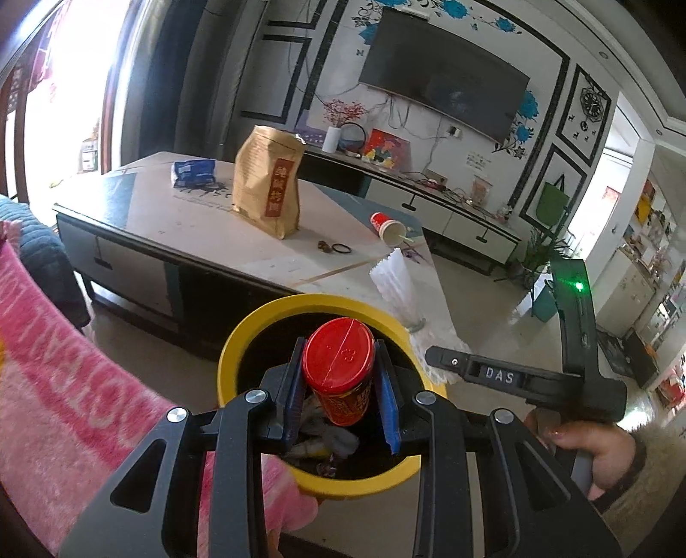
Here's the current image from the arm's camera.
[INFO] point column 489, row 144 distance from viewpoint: 168.4cm
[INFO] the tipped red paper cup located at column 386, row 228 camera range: 74.8cm
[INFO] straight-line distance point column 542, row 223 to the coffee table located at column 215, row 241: 251.4cm
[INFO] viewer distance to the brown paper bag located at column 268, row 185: 55.2cm
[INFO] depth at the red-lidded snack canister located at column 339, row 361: 9.6cm
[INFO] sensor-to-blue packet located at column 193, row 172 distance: 73.0cm
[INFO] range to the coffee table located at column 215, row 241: 54.8cm
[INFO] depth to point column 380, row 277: 22.7cm
